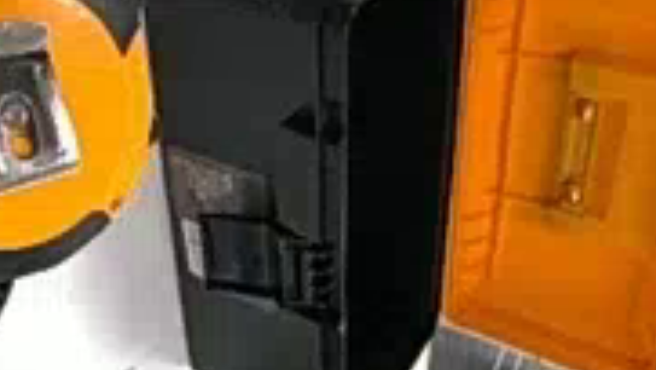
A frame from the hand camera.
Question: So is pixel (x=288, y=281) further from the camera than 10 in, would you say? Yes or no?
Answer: Yes

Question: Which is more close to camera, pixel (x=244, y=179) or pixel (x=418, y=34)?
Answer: Pixel (x=244, y=179)

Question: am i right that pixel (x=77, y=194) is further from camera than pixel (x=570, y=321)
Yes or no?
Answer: No

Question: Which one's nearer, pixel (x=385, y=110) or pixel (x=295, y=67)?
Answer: Pixel (x=295, y=67)

